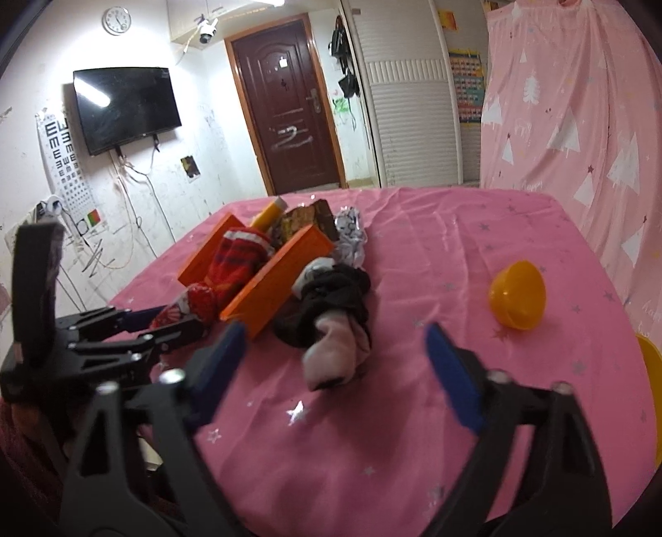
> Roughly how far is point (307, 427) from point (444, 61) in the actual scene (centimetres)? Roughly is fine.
234cm
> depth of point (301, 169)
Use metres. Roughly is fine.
2.67m
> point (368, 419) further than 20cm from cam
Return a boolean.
false
